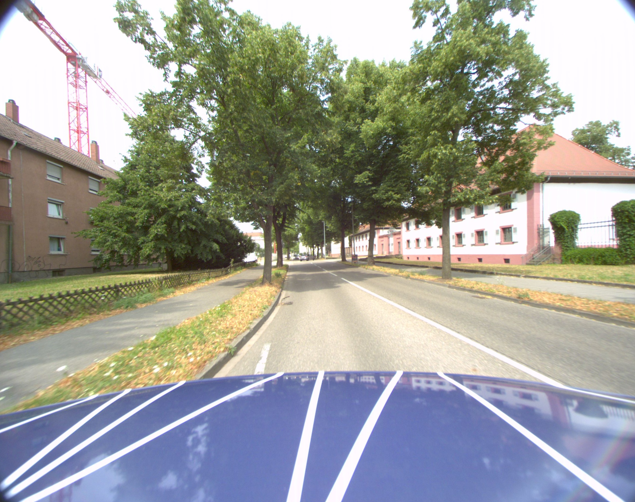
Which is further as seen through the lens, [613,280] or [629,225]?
[629,225]

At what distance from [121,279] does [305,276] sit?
12241mm

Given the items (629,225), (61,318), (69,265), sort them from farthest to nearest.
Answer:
(69,265)
(629,225)
(61,318)

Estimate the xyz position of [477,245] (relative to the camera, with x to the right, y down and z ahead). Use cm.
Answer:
(1729, -59, 2459)

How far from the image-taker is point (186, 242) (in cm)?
2122

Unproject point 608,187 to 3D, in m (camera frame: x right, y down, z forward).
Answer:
(24.74, -5.39, 19.30)

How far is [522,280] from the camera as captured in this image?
1065 cm

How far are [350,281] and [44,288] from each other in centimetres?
1673

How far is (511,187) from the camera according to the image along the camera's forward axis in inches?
451

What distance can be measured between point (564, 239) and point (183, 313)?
24.0 m

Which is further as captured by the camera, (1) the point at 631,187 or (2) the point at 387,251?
(2) the point at 387,251

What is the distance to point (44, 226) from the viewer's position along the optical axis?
17113 millimetres

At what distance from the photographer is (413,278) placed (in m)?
13.2

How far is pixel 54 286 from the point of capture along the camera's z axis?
524 inches

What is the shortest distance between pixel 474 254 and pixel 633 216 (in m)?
12.4

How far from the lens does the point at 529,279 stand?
11.2 metres

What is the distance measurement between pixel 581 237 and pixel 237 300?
2742cm

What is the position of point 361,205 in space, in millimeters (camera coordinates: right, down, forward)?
(4556, -4686, 23853)

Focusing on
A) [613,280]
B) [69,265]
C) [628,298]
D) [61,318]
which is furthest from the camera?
[69,265]

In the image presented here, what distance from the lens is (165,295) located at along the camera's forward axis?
28.1 ft

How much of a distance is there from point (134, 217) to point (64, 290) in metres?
6.94

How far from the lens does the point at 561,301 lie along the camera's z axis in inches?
261

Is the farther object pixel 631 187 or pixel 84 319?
pixel 631 187
